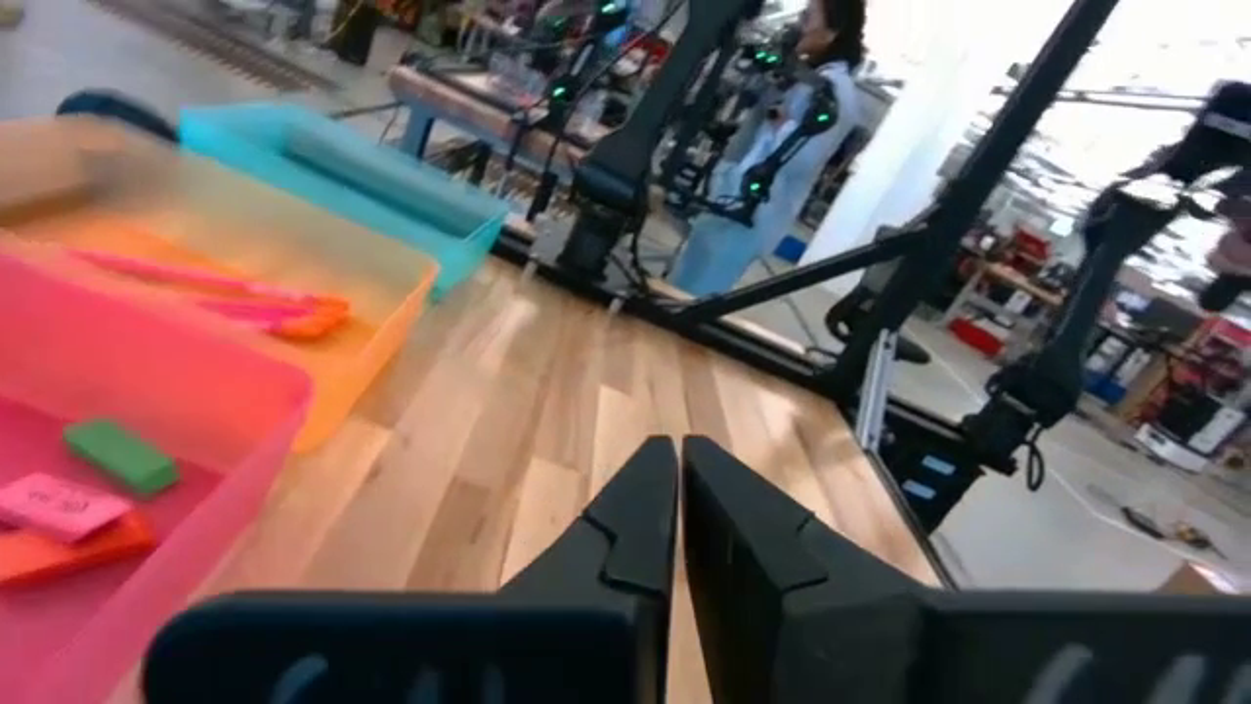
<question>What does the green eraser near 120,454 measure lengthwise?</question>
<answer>5.1 cm.</answer>
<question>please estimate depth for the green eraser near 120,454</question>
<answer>28.3 cm.</answer>
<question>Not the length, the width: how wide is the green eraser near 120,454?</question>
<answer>2.1 cm.</answer>
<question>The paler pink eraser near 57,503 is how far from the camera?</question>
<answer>24.4 cm.</answer>
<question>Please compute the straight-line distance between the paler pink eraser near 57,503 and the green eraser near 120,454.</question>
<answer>4.2 cm.</answer>
